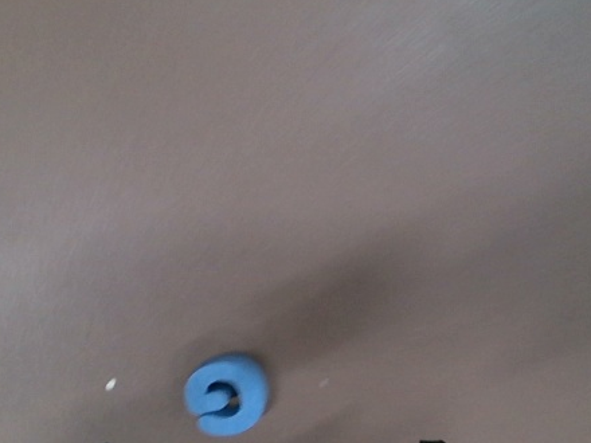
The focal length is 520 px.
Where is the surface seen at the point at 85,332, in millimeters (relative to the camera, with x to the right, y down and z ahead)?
(-86, 45, 209)

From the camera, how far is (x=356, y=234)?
0.20 m

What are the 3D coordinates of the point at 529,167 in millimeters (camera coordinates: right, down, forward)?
(85, -20, 189)

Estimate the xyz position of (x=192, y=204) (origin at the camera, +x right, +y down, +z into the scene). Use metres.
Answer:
(-0.039, -0.006, 0.199)

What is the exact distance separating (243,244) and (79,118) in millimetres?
77

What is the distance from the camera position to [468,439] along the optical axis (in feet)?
0.67

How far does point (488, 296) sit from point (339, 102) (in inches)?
3.61

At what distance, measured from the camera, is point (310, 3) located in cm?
18.8

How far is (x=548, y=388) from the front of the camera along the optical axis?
0.20 m

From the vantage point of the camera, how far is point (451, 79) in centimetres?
18.8

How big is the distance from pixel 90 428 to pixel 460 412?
15.4 centimetres

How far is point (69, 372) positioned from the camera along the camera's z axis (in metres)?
0.21

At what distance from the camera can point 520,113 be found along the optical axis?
7.37 inches

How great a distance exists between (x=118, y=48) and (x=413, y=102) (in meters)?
0.11

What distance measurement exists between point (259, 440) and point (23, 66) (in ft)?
0.56

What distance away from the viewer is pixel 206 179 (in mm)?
198

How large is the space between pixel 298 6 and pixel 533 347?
0.15 metres

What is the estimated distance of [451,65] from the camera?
0.613 ft
